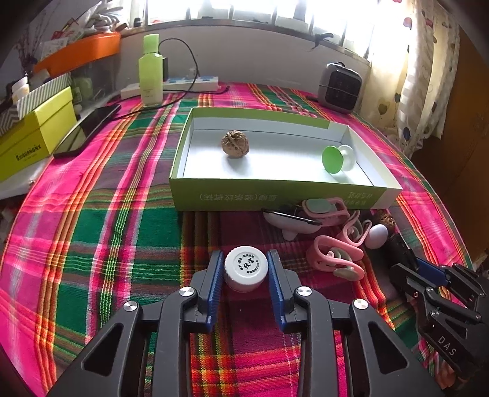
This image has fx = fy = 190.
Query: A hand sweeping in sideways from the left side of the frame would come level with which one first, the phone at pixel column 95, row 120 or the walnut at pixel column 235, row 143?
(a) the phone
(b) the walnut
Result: a
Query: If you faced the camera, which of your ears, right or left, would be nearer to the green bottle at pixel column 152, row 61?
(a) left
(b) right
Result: b
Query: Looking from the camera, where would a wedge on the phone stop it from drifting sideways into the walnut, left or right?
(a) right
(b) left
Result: a
